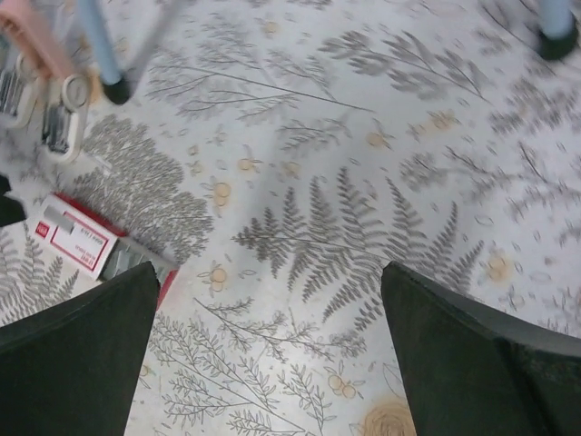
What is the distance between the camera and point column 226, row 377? 27.2 centimetres
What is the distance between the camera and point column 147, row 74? 29.1 centimetres
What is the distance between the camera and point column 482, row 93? 24.7 centimetres
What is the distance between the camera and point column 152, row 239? 28.6 centimetres
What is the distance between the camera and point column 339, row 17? 26.5 centimetres
